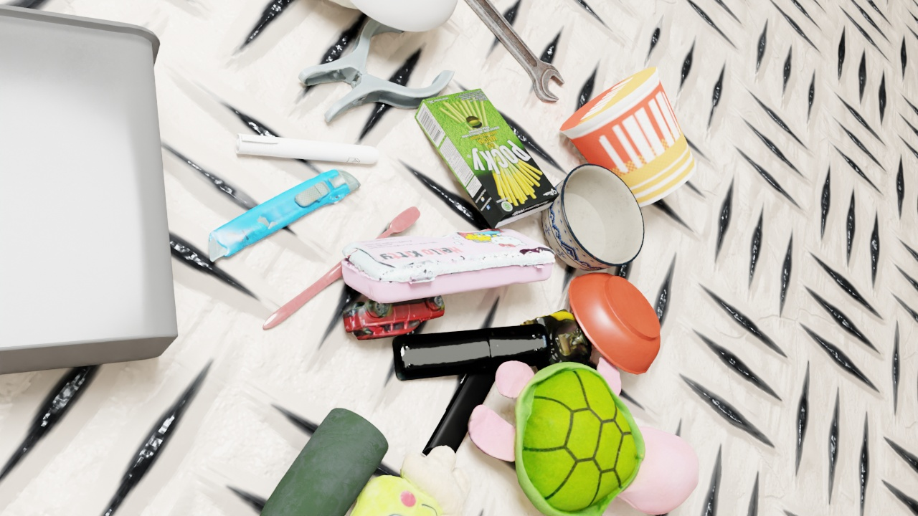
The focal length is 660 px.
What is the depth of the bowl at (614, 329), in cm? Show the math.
Opposite edges: (576, 277), (646, 371)
True size ≈ 12.3 cm
Size in pixels = sqrt((646 - 576)^2 + (371 - 277)^2) = 117 px
Depth = focal length * true size / size in pixels = 660 * 12.3 / 117 = 69.4 cm
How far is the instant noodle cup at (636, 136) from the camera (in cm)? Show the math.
Opposite edges: (601, 92), (668, 195)
True size ≈ 14.2 cm
Size in pixels = sqrt((668 - 601)^2 + (195 - 92)^2) = 123 px
Depth = focal length * true size / size in pixels = 660 * 14.2 / 123 = 76.2 cm
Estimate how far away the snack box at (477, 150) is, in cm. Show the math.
Opposite edges: (442, 95), (529, 215)
True size ≈ 15.1 cm
Size in pixels = sqrt((529 - 442)^2 + (215 - 95)^2) = 148 px
Depth = focal length * true size / size in pixels = 660 * 15.1 / 148 = 67.3 cm
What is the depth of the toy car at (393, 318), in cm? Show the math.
Opposite edges: (343, 321), (444, 313)
True size ≈ 8.8 cm
Size in pixels = sqrt((444 - 343)^2 + (321 - 313)^2) = 101 px
Depth = focal length * true size / size in pixels = 660 * 8.8 / 101 = 57.5 cm
